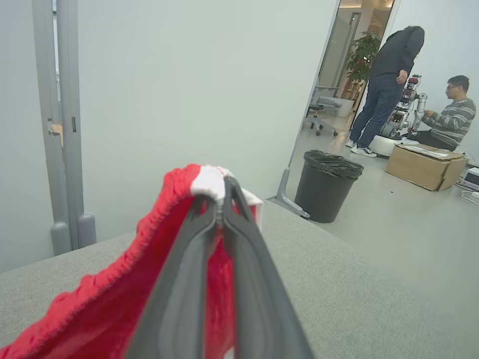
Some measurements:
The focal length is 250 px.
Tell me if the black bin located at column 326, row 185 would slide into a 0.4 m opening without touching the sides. Yes.
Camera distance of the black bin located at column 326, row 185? 1.18 m.
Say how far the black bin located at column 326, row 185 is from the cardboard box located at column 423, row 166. 1.90 m.
